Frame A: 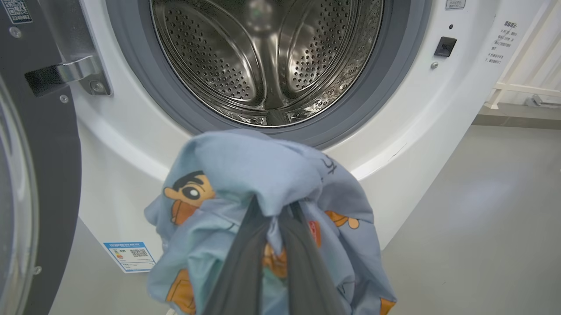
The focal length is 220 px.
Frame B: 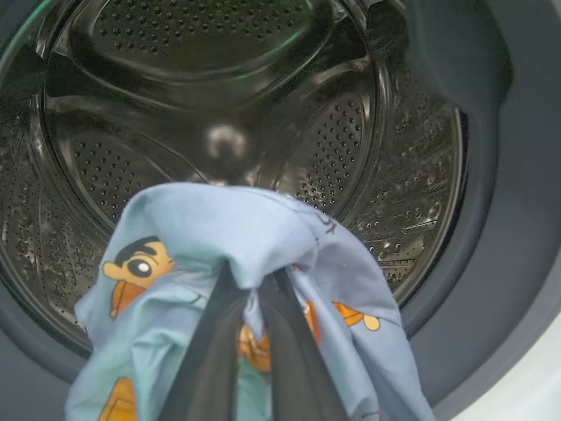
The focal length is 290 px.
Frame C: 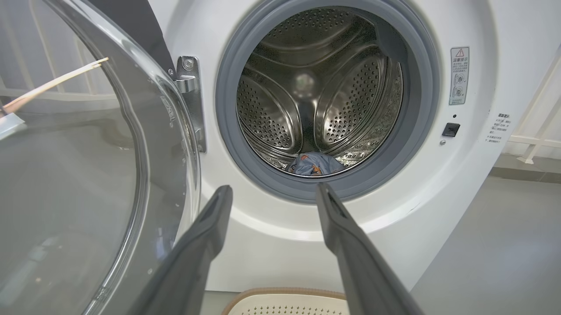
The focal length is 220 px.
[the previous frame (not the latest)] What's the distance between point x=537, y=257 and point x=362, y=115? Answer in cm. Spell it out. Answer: Thirty centimetres.
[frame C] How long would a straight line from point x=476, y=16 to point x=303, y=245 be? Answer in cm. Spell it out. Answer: Forty-three centimetres.
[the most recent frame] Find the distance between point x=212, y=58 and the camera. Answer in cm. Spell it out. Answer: Twenty-eight centimetres.
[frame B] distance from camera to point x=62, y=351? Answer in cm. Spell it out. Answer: Eighteen centimetres.
